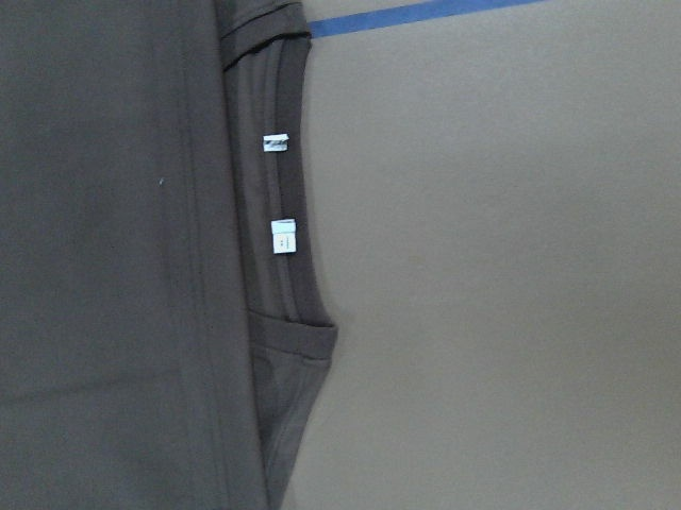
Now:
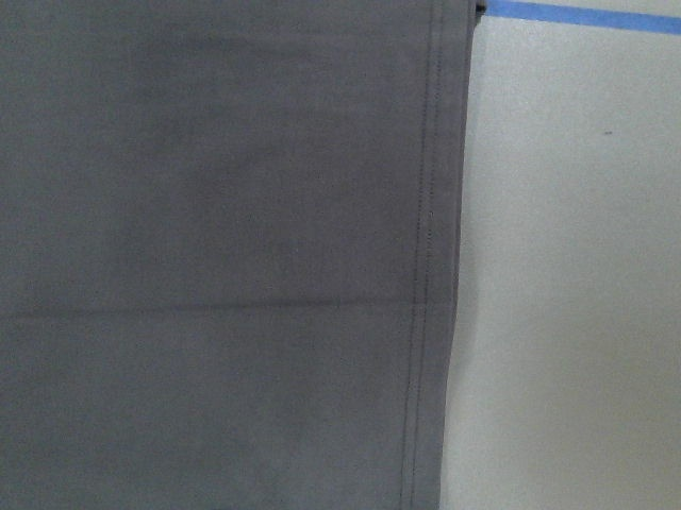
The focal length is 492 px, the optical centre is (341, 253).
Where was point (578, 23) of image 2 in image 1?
[407, 21]
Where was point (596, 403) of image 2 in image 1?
[498, 404]
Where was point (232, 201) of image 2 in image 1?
[117, 272]
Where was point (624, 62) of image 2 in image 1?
[461, 48]
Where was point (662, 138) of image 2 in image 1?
[516, 118]
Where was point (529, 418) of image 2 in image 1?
[433, 430]
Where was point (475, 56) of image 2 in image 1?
[312, 81]
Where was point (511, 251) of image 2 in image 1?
[383, 266]
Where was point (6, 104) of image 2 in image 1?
out of view
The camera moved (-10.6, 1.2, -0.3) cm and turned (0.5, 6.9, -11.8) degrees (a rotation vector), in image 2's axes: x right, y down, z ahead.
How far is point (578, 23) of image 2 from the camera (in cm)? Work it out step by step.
Same point in image 1: (407, 21)
Lens distortion: small
Without the rotation = (407, 21) rotated by (-0.5, -6.9, 11.8) degrees = (392, 42)
Parallax in x = 392 - 578 = -186 px
Pixels from centre = 392 - 341 = 51 px
Depth = (focal length * move right - pixels from centre * move ahead) / parallax = (492 * (-10.6) - 51 * (-0.3)) / (-186) = (-5215.2 - (-15.3)) / (-186) = -5199.9 / (-186) = 28.0 cm
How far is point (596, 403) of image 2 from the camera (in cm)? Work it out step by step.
Same point in image 1: (498, 404)
Lens distortion: small
Without the rotation = (498, 404) rotated by (-0.5, -6.9, 11.8) degrees = (402, 427)
Parallax in x = 402 - 596 = -194 px
Pixels from centre = 402 - 341 = 61 px
Depth = (focal length * move right - pixels from centre * move ahead) / parallax = (492 * (-10.6) - 61 * (-0.3)) / (-194) = (-5215.2 - (-18.3)) / (-194) = -5196.9 / (-194) = 26.8 cm
